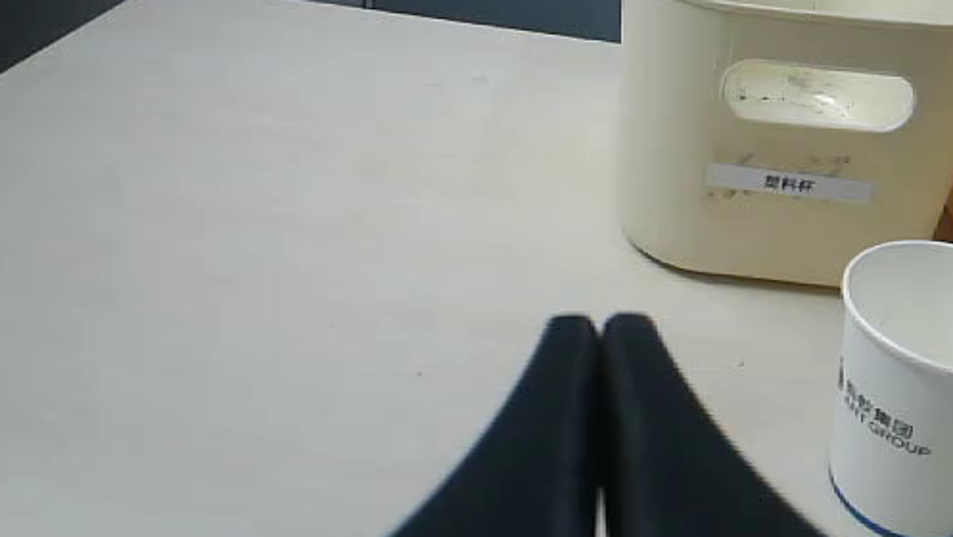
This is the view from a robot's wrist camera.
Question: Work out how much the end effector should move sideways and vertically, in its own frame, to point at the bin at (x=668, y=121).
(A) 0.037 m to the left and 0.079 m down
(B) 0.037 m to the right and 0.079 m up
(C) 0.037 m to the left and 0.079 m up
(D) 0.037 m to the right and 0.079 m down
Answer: (D) 0.037 m to the right and 0.079 m down

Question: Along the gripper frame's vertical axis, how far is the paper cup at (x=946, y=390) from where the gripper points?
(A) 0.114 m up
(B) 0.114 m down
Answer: (B) 0.114 m down

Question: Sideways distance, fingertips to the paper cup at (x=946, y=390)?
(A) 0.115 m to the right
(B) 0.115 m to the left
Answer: (A) 0.115 m to the right

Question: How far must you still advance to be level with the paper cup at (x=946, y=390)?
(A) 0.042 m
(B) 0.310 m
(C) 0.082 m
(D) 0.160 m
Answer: (D) 0.160 m

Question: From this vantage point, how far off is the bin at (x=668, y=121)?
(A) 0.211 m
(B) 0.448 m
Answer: (B) 0.448 m

